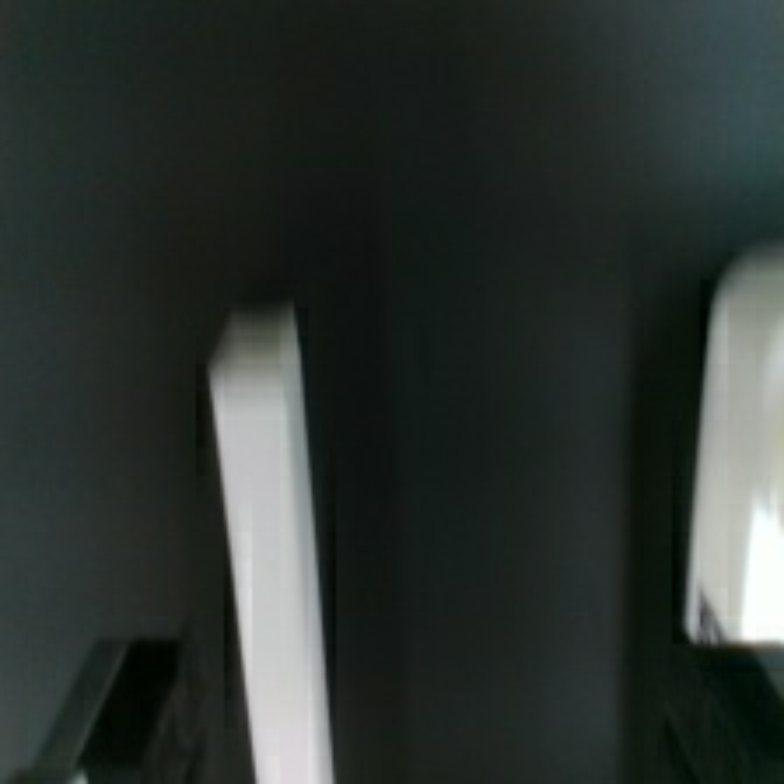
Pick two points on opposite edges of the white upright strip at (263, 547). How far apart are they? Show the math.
Actual size ≈ 3.0 cm
Edge pixels: (230, 550), (317, 543)
Size in the image = sqrt((317 - 230)^2 + (550 - 543)^2) = 87 px
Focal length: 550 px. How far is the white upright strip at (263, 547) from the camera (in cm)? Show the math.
Depth = focal length * actual size / size in the image = 550 * 3.0 / 87 = 19.0 cm
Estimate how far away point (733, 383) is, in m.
0.19
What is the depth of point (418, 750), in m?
0.22
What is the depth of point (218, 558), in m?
0.20
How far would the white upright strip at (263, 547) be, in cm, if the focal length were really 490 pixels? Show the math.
Depth = focal length * actual size / size in the image = 490 * 3.0 / 87 = 16.9 cm
